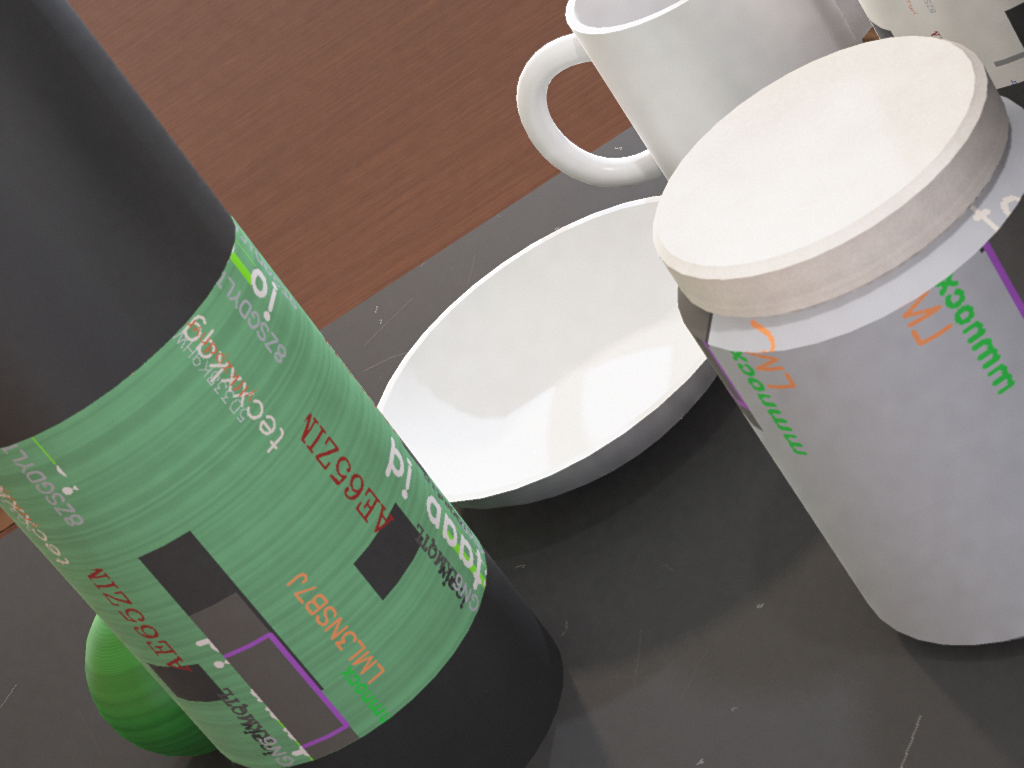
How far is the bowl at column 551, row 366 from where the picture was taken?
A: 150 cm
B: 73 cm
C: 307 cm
B

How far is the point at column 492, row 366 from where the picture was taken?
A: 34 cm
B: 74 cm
B

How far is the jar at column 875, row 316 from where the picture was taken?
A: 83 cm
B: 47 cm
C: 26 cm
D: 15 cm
B

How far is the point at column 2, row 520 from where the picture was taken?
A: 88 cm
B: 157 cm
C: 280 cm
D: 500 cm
C

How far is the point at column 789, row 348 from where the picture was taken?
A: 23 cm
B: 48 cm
B

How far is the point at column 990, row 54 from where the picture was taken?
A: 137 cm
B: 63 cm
B

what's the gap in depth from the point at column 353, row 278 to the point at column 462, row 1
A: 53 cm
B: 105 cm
A

